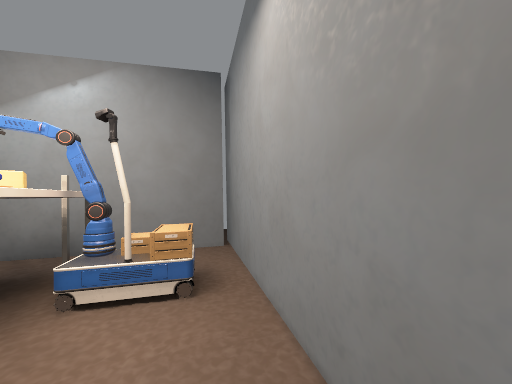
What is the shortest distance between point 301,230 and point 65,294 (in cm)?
151.4

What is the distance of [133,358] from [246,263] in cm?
134.2

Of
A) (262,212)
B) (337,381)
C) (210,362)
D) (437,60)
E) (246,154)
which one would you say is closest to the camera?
(437,60)

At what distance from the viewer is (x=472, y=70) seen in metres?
0.396

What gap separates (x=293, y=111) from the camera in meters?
1.127

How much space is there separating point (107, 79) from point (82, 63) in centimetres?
32.7

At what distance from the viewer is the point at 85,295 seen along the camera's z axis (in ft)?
4.837

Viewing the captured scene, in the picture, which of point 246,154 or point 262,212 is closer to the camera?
point 262,212

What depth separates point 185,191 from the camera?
10.594 feet

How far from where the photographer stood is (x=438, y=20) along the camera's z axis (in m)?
0.450

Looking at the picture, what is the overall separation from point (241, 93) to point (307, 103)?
1597 mm

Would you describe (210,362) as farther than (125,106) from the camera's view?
No

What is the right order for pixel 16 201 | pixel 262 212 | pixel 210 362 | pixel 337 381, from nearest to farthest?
1. pixel 337 381
2. pixel 210 362
3. pixel 262 212
4. pixel 16 201

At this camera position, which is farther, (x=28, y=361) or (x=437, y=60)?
(x=28, y=361)

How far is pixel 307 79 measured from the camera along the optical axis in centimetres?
98.1

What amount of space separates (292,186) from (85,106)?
3109 mm

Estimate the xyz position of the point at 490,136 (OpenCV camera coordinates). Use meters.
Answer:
(0.368, -0.087, 0.373)

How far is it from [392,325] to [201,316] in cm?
110.3

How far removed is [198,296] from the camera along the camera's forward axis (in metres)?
1.651

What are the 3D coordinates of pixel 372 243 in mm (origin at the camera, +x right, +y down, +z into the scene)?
(308, 136, 629)

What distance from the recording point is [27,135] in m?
2.815

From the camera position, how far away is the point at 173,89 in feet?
10.566

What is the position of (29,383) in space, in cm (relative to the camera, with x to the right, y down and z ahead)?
(-85.3, 72.1, 89.6)
